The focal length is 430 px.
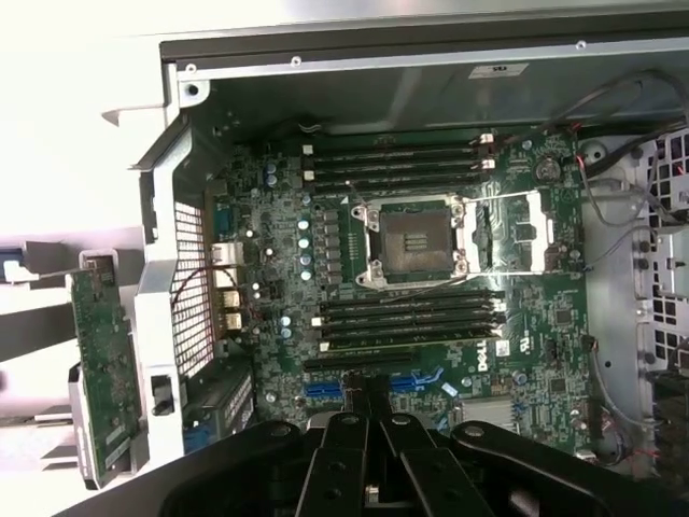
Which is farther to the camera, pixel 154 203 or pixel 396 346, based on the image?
pixel 396 346

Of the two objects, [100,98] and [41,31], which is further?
[41,31]

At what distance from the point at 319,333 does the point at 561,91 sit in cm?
24.2

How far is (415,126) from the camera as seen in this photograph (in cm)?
34.1

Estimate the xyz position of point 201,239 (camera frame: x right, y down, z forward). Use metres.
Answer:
(-0.103, -0.017, 0.307)

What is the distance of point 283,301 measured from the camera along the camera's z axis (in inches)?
13.78

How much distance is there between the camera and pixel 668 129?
0.339m

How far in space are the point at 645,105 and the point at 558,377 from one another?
225mm

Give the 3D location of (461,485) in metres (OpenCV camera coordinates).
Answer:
(0.021, 0.040, 0.077)

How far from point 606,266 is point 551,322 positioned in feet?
0.249

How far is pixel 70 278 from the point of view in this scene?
282mm

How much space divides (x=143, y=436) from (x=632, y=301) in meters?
0.433

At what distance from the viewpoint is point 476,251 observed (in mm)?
340

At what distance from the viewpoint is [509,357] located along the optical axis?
0.355 meters

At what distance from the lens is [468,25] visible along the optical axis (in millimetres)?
199

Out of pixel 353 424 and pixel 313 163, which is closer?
pixel 353 424

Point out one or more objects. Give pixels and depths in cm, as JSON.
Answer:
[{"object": "case", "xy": [432, 81], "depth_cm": 25.1}, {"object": "gpu", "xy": [102, 367], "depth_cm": 30.4}, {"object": "bare CPU socket", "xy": [416, 242], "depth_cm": 34.9}, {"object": "motherboard", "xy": [516, 355], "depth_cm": 35.5}]

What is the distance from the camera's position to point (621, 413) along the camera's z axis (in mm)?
356
